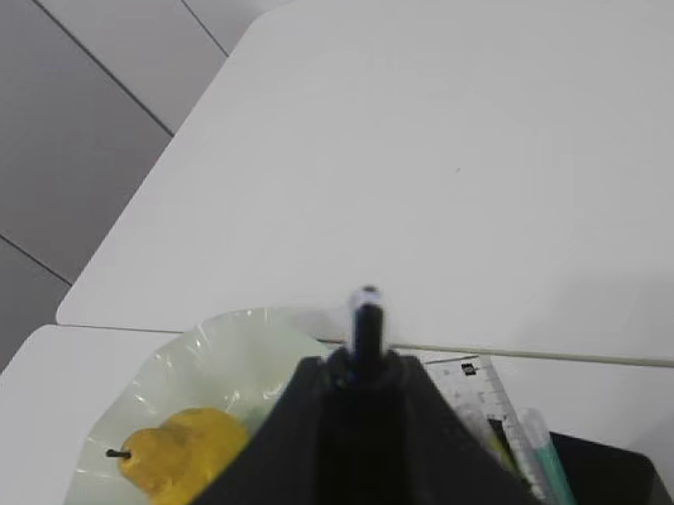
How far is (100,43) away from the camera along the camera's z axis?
4.320ft

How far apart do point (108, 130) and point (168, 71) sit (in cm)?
19.8

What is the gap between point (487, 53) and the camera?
1.996 feet

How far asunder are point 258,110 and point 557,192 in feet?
1.584

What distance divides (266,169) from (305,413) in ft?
2.080

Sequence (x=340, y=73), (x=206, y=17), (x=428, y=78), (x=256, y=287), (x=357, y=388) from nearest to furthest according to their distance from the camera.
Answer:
(x=357, y=388) < (x=256, y=287) < (x=428, y=78) < (x=340, y=73) < (x=206, y=17)

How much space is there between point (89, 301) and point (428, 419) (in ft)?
2.382

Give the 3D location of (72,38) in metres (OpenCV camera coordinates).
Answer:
(-0.552, -0.449, 1.328)

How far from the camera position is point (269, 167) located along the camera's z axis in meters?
0.712

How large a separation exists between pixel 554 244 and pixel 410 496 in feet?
1.198

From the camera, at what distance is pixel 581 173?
17.52 inches

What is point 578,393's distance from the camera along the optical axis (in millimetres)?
344

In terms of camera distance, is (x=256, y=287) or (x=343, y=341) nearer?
(x=343, y=341)

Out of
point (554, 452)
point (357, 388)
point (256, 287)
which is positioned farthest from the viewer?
point (256, 287)

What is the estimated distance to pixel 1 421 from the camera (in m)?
0.682

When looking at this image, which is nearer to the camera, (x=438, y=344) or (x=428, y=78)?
(x=438, y=344)

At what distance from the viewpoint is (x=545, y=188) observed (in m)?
0.455

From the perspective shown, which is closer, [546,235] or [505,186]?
[546,235]

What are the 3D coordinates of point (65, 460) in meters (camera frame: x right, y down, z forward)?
(-0.243, 0.187, 0.574)

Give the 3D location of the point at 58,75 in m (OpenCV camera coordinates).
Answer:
(-0.569, -0.365, 1.302)

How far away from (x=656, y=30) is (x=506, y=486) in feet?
1.721

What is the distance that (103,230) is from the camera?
1357 mm

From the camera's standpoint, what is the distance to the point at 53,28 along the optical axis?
4.256 feet
